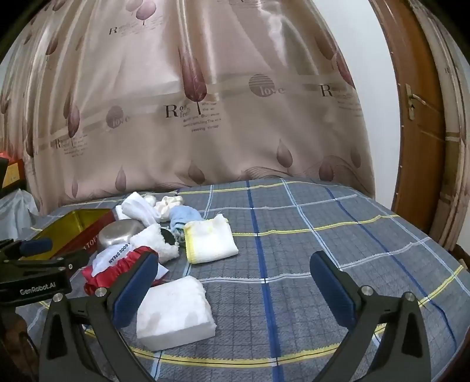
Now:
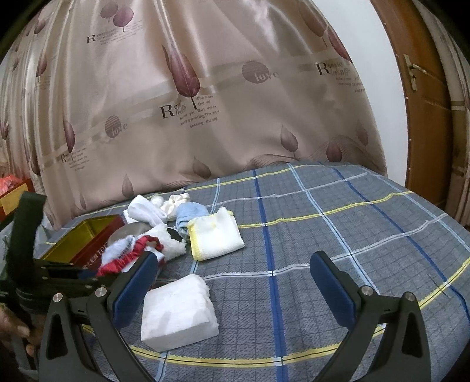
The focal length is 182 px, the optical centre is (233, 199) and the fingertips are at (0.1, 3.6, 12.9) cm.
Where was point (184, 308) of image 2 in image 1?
[183, 308]
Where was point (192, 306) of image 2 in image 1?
[191, 306]
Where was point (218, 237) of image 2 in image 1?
[214, 242]
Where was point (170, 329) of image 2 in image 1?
[168, 328]
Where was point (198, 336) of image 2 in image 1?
[195, 336]
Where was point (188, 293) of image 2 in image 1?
[187, 294]
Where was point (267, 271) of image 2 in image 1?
[259, 278]
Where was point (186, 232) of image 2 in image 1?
[181, 234]
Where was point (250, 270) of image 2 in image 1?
[243, 276]
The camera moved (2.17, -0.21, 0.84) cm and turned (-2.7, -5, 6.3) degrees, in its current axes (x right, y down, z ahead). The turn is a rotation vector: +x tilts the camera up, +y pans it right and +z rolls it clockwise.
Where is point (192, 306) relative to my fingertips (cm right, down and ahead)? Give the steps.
Match in image 1: (191, 306)
Lens distortion: too large to triangulate
Depth ≈ 13.8 cm
Right of the camera ≈ -3.7 cm
Down from the camera ≈ 9.4 cm
From the fingertips = (right, down, depth) - fingertips = (-3.7, 9.4, 13.8) - (0.1, 3.6, 12.9) = (-3.8, 5.8, 0.9) cm
Between the fingers? no
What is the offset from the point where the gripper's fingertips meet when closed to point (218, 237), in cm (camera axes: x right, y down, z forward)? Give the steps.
Match in image 1: (214, 242)
Lens distortion: small
With the camera's turn undone = (214, 242) rotated by (2.7, 5, -6.3) degrees = (234, 234)
Parallax in x = 234 - 218 = 16 px
Pixels from centre = 234 - 233 = 1 px
Depth = (focal length * move right - pixels from centre * move ahead) / parallax = (182 * 2.17 - 1 * 0.84) / 16 = (394.94 - 0.84) / 16 = 394.1 / 16 = 24.6 cm
Right of the camera = (x - centre x) * depth / focal length = (218 - 233) * 24.6 / 182 = -2.0 cm
Down from the camera = (y - centre y) * depth / focal length = (237 - 199) * 24.6 / 182 = 5.1 cm
From the fingertips = (right, down, depth) - fingertips = (-2.0, 5.1, 24.6) - (0.1, 3.6, 12.9) = (-2.1, 1.5, 11.7) cm
Between the fingers? no
